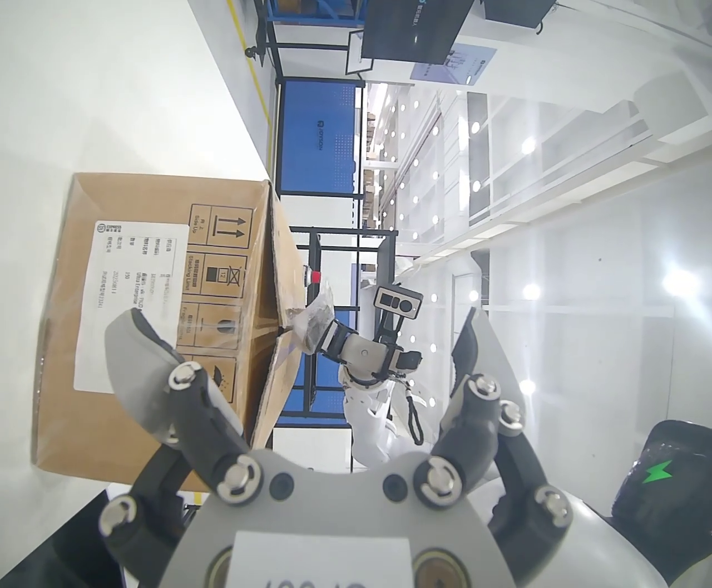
From where the picture was taken, the cardboard box at (203, 254) is about 19 cm away.
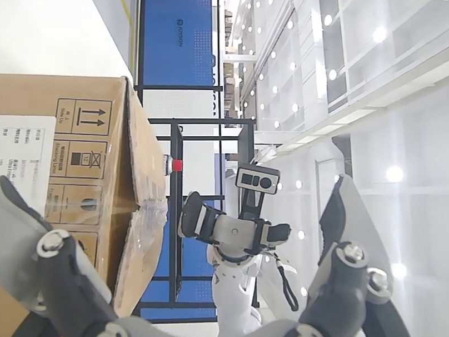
From where the picture was taken, the labelled box at (76, 115) is about 22 cm away.
